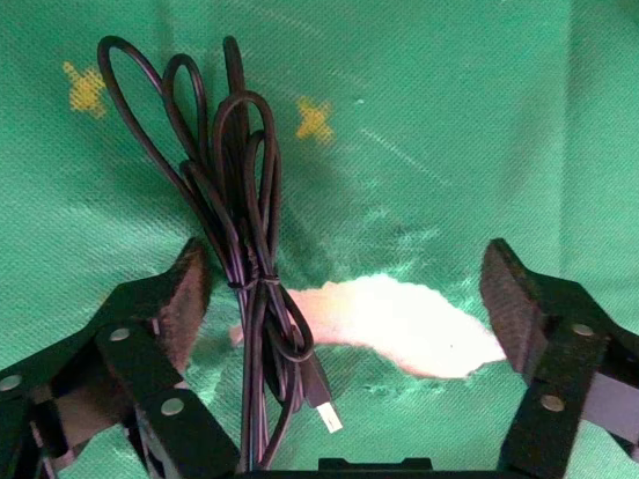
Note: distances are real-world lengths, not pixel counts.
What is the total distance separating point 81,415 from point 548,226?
15.9cm

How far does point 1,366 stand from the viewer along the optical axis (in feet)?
0.483

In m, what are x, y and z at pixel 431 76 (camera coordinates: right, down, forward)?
(0.037, -0.054, 0.165)

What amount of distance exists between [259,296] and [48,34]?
3.77 inches

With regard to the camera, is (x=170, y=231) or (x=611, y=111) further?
(x=611, y=111)

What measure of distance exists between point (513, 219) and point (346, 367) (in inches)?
3.09

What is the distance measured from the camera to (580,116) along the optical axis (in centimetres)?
18.0

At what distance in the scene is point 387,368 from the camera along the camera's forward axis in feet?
0.579

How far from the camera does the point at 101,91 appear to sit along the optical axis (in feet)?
0.471

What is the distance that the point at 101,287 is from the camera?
0.494 feet

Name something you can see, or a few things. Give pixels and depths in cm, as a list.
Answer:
- USB plug (329,414): 17.1 cm

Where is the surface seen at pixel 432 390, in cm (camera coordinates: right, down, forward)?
(4.0, 5.4, 18.2)

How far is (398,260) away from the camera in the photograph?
17.2 cm

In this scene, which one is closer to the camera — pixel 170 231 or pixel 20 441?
pixel 20 441

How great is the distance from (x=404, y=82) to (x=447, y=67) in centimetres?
1.6

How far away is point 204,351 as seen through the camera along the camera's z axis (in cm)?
16.2

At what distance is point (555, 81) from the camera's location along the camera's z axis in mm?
176
